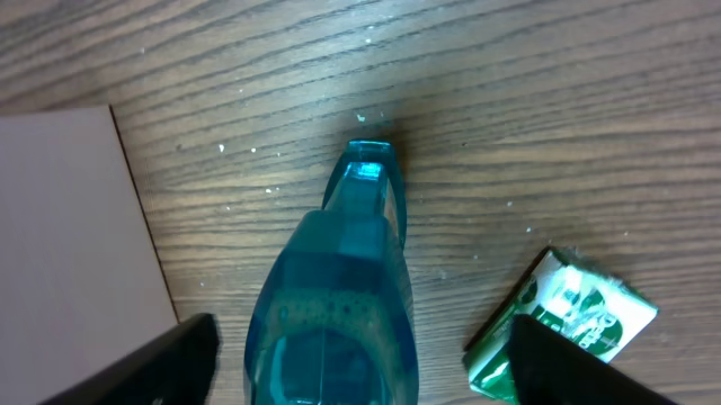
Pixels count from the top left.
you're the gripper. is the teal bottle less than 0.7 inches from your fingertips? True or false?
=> false
